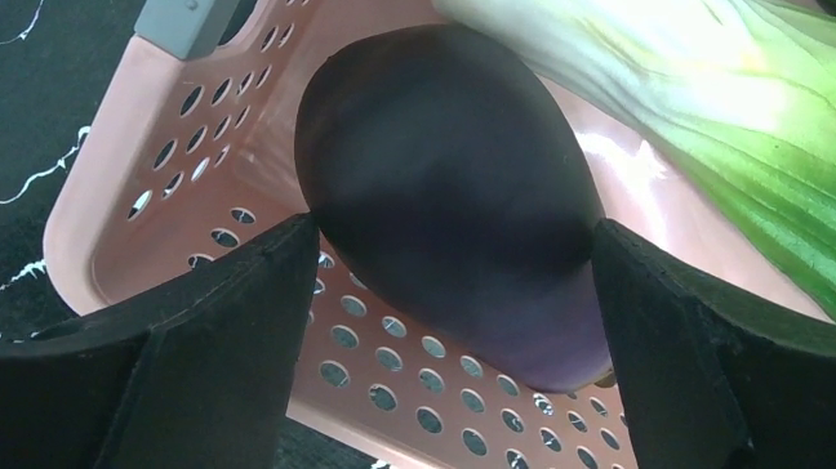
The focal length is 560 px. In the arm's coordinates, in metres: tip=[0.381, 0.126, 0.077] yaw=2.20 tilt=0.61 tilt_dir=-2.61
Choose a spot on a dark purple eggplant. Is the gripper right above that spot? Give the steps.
Dark purple eggplant: pixel (450, 192)
Spot straight below the gripper: (453, 231)
Error right in the picture ~ -0.001 m
Error up in the picture ~ 0.014 m
Picture right, in the arm's axes = (cos(yaw), sin(yaw)) = (cos(2.20), sin(2.20)) = (-0.589, 0.808)
Picture up, in the arm's axes = (-sin(yaw), cos(yaw)) = (-0.808, -0.589)
Move = error right * picture right + error up * picture up = -0.001 * (-0.589, 0.808) + 0.014 * (-0.808, -0.589) = (-0.011, -0.009) m
New position = tip + move = (0.381, 0.126) + (-0.011, -0.009) = (0.370, 0.117) m
Length of the move = sqrt((-0.011)**2 + (-0.009)**2) = 0.014 m
Lined up (within 0.02 m)? 0.014 < 0.02, so yes
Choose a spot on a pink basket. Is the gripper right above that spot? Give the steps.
Pink basket: pixel (181, 184)
Spot straight below the gripper: (453, 231)
Error right in the picture ~ -0.072 m
Error up in the picture ~ 0.012 m
Picture right, in the arm's axes = (cos(yaw), sin(yaw)) = (cos(2.20), sin(2.20)) = (-0.589, 0.808)
Picture up, in the arm's axes = (-sin(yaw), cos(yaw)) = (-0.808, -0.589)
Move = error right * picture right + error up * picture up = -0.072 * (-0.589, 0.808) + 0.012 * (-0.808, -0.589) = (0.033, -0.065) m
New position = tip + move = (0.381, 0.126) + (0.033, -0.065) = (0.414, 0.061) m
Length of the move = sqrt(0.033**2 + (-0.065)**2) = 0.073 m
Lined up (within 0.02 m)? 0.073 >= 0.02, so no
